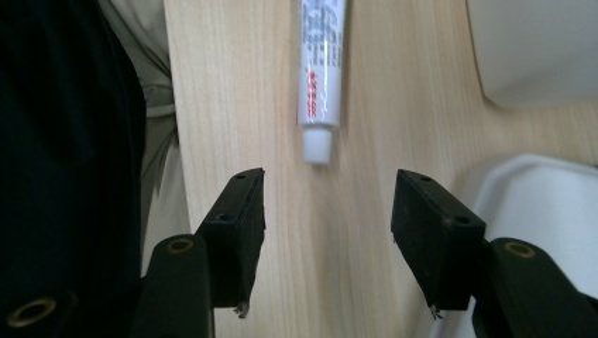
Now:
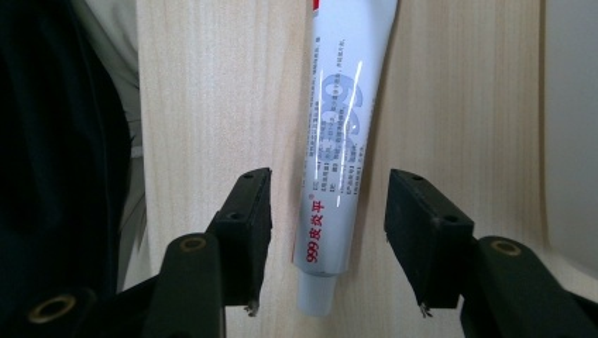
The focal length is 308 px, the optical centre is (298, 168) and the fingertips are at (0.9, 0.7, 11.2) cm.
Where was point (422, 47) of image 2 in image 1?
out of view
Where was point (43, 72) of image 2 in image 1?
[72, 38]
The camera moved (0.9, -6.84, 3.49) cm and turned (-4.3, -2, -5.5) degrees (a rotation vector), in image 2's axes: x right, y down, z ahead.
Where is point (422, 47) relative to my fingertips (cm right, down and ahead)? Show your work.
Same point in image 1: out of view, so can't triangulate
Estimated depth ≈ 12.2 cm
Right of the camera = (x - centre x) * depth / focal length = (422 - 298) * 12.2 / 308 = 4.9 cm
Down from the camera = (y - centre y) * depth / focal length = (47 - 168) * 12.2 / 308 = -4.8 cm
Offset = (right, down, depth) - fingertips = (4.9, -4.8, 12.2) - (0.9, 0.7, 11.2) = (4.0, -5.5, 1.0) cm
Is that point where the fingertips would close? no
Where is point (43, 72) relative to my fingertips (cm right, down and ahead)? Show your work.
Same point in image 1: (72, 38)
Lens distortion: small
Corrected for the turn = (72, 38) rotated by (4.3, 2, 5.5) degrees = (95, -8)
Disparity in y = -8 - 72 = -80 px
Pixels from centre = -8 - 168 = -176 px
Depth = (focal length * move down - pixels from centre * move ahead) / disparity = (308 * (-6.84) - (-176) * 3.49) / (-80) = (-2106.72 - (-614.24)) / (-80) = -1492.48 / (-80) = 18.7 cm
Right of the camera ≈ -15.7 cm
Down from the camera ≈ -6.0 cm
Offset = (right, down, depth) - fingertips = (-15.7, -6.0, 18.7) - (0.9, 0.7, 11.2) = (-16.6, -6.7, 7.5) cm
Is that point where the fingertips would close? no
